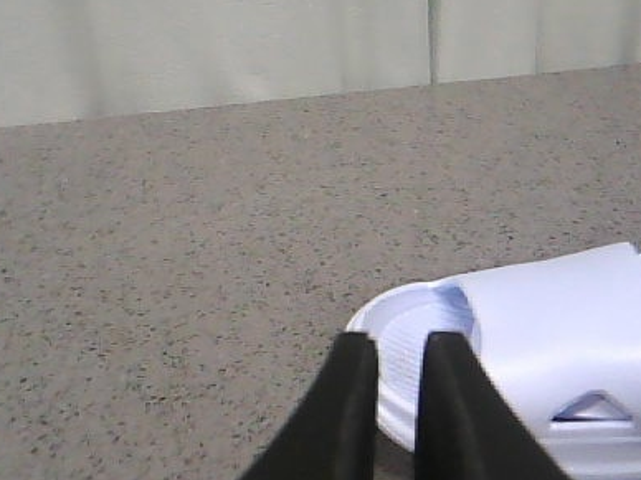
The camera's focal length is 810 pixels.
Point (260, 183) sits 504 mm from the camera.
The camera sees point (633, 477) at a depth of 298 mm.
The camera is separated from point (521, 426) by 89 mm.
Comparing how far point (481, 96) and point (595, 383) are from the camera, the farther is point (481, 96).
Seen from the camera, point (256, 195) lies further off than point (146, 446) by about 159 mm.
The real-world distance between point (633, 477) and point (146, 446) is approximately 183 mm.
In the real scene, point (595, 383) and point (260, 183) are separated by 271 mm, point to point.
